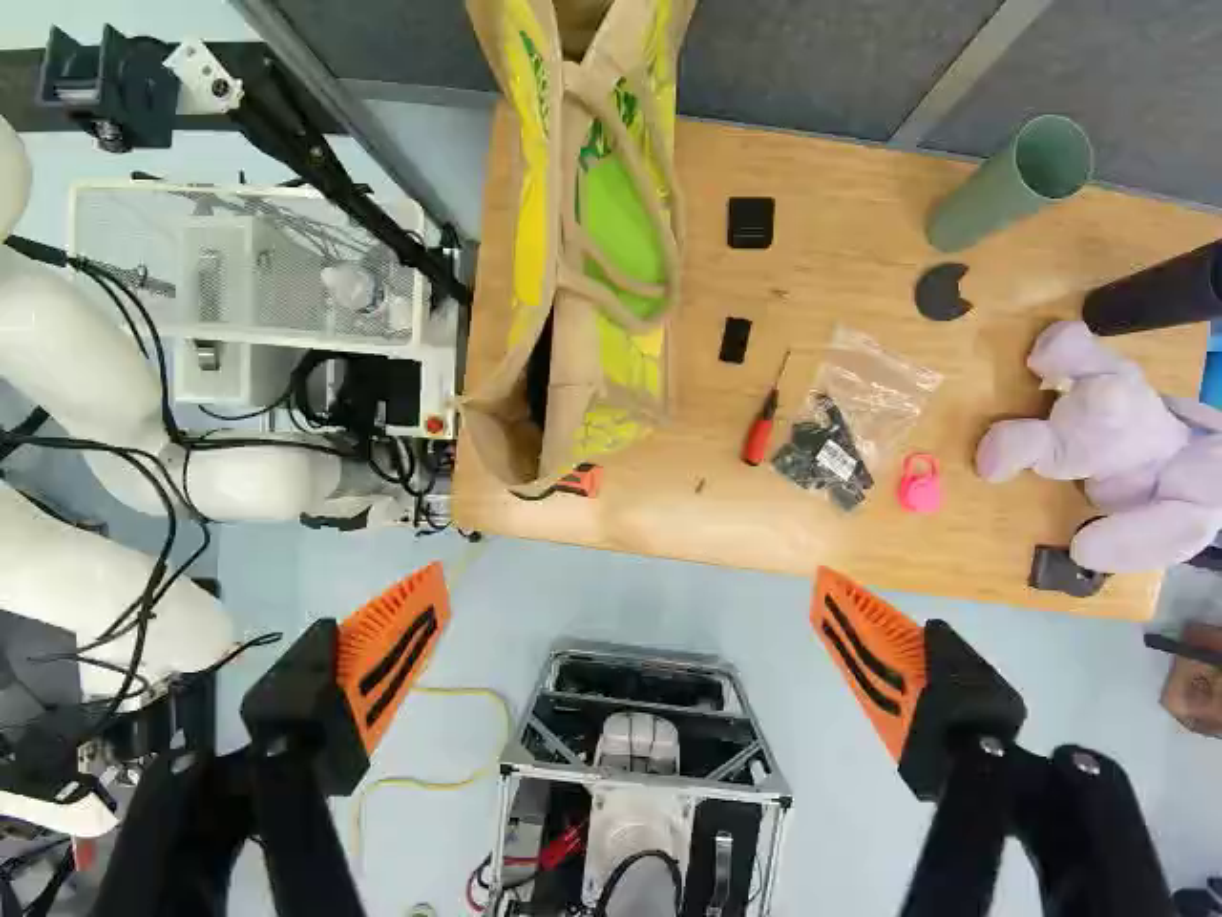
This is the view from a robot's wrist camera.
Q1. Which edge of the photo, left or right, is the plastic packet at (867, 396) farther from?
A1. left

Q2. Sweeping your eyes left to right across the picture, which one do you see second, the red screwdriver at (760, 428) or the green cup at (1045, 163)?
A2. the green cup

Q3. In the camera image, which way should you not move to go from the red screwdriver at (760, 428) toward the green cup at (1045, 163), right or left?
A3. left

